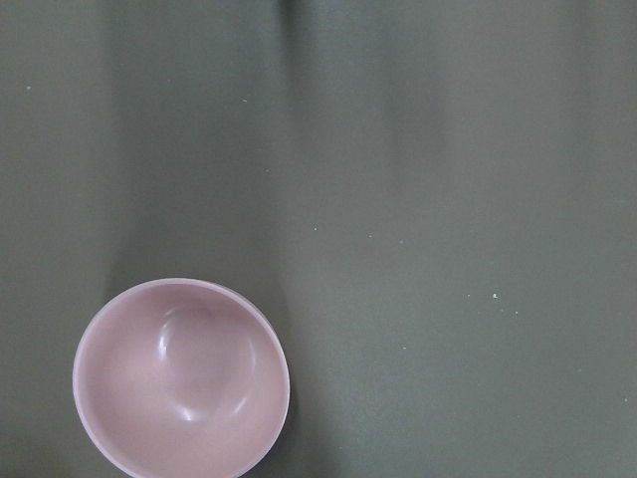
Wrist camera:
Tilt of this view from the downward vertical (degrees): 6°
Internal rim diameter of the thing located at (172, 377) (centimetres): 13 centimeters
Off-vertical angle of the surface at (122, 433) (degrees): 23°
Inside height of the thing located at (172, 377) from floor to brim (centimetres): 5 centimeters
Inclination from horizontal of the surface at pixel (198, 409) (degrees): 15°
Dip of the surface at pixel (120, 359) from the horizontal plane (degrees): 60°
